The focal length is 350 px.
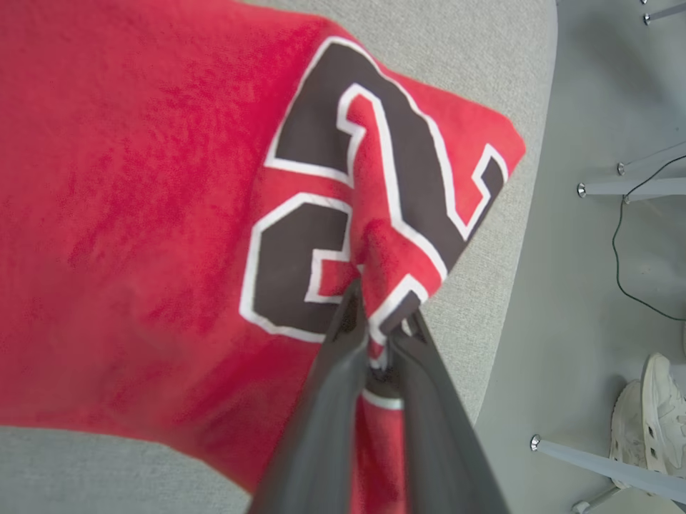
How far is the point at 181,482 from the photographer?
172mm

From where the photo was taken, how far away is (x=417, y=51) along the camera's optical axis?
0.669 ft

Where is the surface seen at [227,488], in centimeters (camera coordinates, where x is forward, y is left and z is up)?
(18.2, 5.9, -12.0)

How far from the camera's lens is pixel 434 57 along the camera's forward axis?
0.691 feet

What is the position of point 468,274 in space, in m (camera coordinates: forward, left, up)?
(0.237, -0.086, -0.012)

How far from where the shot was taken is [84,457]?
154 millimetres

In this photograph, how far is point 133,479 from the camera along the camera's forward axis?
16.4 centimetres

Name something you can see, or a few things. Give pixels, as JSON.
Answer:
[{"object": "pale shoe", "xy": [658, 422]}, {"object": "garment", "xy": [85, 228]}]

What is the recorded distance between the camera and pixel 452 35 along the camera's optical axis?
0.22m

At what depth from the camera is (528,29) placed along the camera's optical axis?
0.26 m

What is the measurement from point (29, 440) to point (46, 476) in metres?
0.02

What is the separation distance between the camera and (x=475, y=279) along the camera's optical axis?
0.776ft
